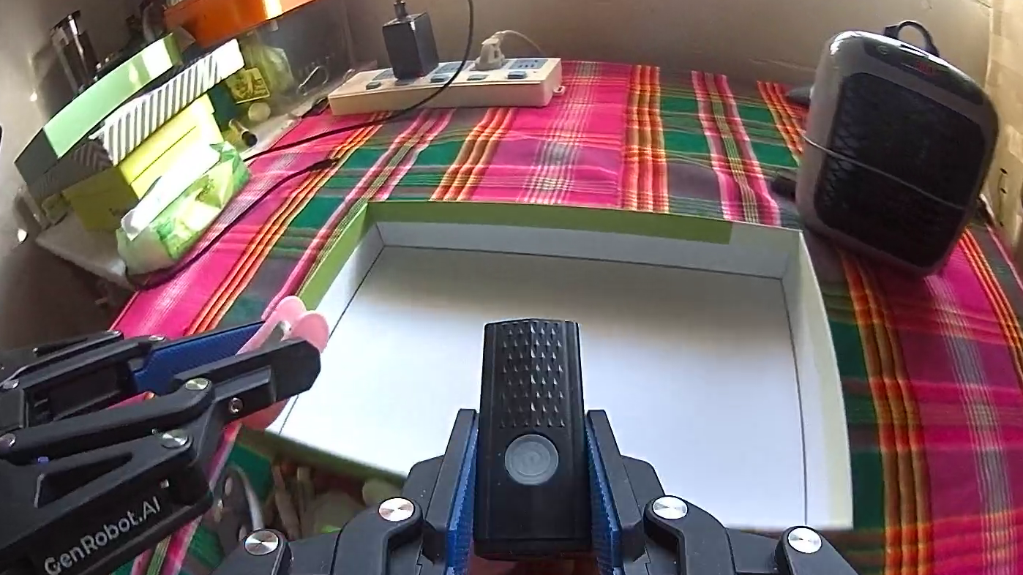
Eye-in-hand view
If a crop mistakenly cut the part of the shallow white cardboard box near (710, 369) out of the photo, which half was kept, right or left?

Left.

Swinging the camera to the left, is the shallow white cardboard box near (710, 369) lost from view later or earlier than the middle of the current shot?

Earlier.

